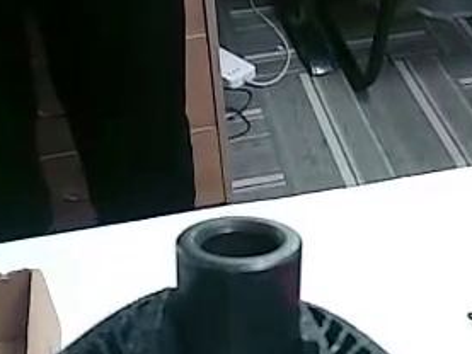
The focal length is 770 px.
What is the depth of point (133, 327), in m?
0.127
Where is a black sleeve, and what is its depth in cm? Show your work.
Pixel: (239, 290)
Edge pixels: (179, 344), (300, 344)
Size in pixels = 300 - 179 = 121 px
Physical size ≈ 2.1 cm
Depth = focal length · physical size / size in pixels = 770 · 2.1 / 121 = 13.4 cm
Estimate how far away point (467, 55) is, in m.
1.699
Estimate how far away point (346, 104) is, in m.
1.613
